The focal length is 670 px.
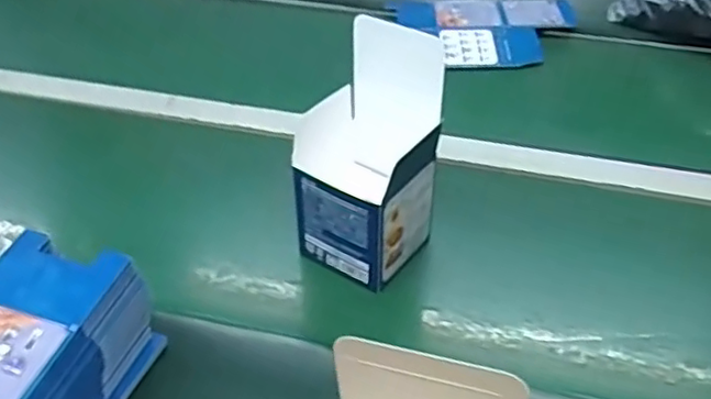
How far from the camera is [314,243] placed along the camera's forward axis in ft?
1.78

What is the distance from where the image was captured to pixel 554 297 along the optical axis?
2.309 feet

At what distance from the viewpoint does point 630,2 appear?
0.82m

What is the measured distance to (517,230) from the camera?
0.70 meters

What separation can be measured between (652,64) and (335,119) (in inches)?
18.49

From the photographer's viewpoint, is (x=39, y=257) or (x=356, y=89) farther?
(x=356, y=89)

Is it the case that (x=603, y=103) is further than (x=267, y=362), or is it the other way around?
(x=603, y=103)

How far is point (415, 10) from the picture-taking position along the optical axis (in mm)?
848

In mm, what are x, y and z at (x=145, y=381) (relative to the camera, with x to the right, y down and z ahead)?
(-144, 125, 465)

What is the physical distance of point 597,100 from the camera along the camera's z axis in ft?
2.50

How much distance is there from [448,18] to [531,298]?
1.180ft

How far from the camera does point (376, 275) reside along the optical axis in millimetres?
524

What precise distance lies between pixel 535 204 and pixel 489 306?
11.8cm

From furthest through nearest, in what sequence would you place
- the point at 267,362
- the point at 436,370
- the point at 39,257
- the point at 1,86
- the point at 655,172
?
the point at 1,86 → the point at 655,172 → the point at 267,362 → the point at 39,257 → the point at 436,370

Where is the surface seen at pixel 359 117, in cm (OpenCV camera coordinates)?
(0.4, -6.7, 55.0)

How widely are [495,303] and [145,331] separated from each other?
14.84 inches

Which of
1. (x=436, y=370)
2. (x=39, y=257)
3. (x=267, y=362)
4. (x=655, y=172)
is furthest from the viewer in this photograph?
(x=655, y=172)

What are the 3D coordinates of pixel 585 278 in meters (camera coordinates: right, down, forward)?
(0.241, 0.083, 0.697)

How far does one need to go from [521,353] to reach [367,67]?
0.24m

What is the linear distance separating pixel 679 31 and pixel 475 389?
2.240 ft

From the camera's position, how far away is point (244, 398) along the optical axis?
0.48 metres

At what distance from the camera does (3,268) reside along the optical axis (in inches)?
17.11

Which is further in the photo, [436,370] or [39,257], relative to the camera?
[39,257]
